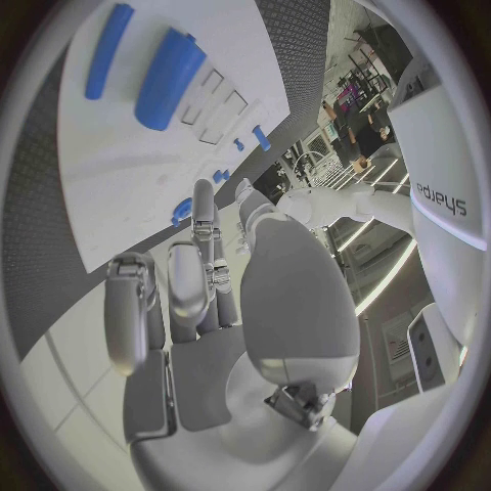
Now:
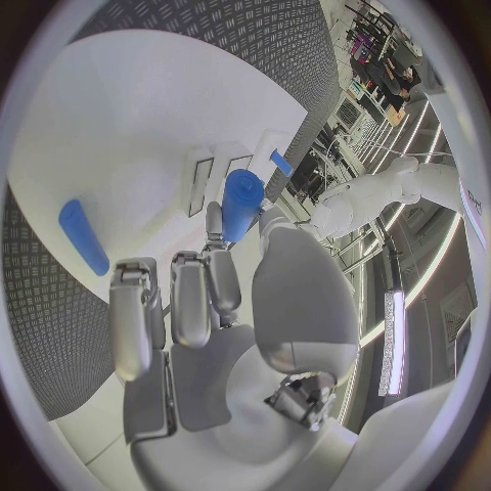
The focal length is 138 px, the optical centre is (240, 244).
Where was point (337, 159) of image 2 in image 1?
[302, 175]
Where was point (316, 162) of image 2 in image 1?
[281, 180]
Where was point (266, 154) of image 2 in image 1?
[250, 124]
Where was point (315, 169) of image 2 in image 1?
[279, 185]
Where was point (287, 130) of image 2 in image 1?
[272, 116]
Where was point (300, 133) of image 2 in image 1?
[278, 130]
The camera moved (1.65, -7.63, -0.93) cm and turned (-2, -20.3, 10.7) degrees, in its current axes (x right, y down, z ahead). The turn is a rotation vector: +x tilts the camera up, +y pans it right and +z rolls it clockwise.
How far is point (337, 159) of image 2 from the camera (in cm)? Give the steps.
In image 1: (302, 175)
Lens distortion: too large to triangulate
Depth ≈ 57.4 cm
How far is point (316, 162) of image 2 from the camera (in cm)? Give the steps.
In image 1: (281, 180)
Lens distortion: too large to triangulate
Depth ≈ 147.1 cm
